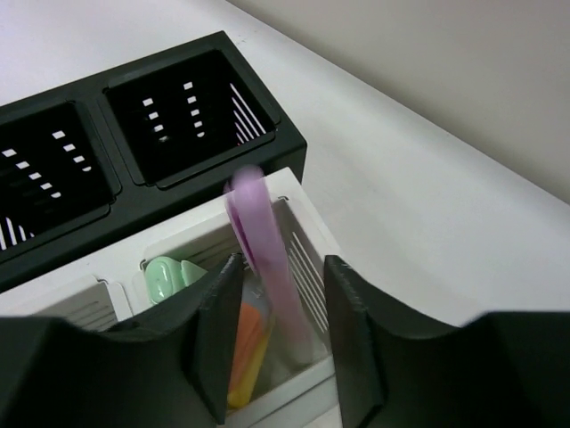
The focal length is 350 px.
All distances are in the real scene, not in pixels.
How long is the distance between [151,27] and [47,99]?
0.271 meters

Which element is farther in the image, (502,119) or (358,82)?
(358,82)

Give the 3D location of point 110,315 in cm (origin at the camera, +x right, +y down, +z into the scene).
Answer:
(-8.8, 5.3, 18.0)

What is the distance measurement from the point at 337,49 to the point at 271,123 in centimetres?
24.0

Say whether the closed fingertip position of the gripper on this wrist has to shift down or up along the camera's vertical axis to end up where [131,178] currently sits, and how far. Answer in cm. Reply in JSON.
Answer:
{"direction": "up", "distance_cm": 3.8}

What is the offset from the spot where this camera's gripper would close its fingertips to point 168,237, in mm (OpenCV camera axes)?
(-53, -9, 15)

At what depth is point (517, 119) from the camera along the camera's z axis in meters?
0.312

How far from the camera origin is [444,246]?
30.9 cm

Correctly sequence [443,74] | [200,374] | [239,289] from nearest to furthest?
[200,374]
[239,289]
[443,74]

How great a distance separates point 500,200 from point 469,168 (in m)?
0.042

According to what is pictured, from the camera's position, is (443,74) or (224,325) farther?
(443,74)

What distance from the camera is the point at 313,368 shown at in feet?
0.469

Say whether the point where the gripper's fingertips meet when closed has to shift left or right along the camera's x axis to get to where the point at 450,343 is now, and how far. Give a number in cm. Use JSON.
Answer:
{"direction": "right", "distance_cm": 1.9}

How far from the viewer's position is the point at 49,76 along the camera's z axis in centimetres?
37.6

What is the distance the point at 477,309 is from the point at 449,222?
0.259 feet

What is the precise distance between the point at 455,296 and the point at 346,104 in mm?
218

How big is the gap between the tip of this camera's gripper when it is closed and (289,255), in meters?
0.042

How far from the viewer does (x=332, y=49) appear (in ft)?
1.294

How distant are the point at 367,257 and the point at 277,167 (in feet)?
0.473

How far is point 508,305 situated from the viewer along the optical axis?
0.288 metres

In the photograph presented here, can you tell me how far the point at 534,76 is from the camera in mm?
279

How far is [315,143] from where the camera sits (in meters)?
0.353

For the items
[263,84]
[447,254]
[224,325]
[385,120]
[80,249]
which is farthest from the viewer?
[385,120]

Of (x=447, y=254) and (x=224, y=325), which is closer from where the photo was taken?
(x=224, y=325)

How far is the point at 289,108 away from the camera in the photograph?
1.220 feet

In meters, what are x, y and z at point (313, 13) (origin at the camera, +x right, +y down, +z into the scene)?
(0.035, -0.214, 0.376)

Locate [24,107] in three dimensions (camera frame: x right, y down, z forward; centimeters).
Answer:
(-14.5, -5.9, 19.5)
